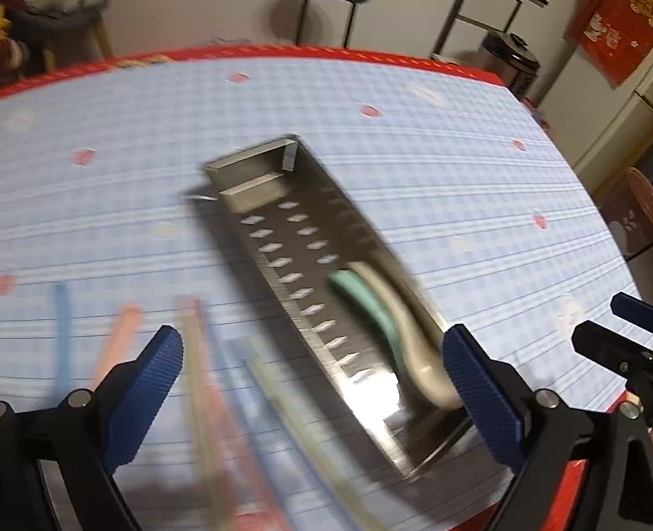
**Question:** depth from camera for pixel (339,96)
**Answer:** 40.9 centimetres.

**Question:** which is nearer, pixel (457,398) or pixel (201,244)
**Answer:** Pixel (457,398).

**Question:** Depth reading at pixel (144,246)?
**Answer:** 25.6 centimetres.

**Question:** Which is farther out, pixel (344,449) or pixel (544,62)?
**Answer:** Pixel (544,62).

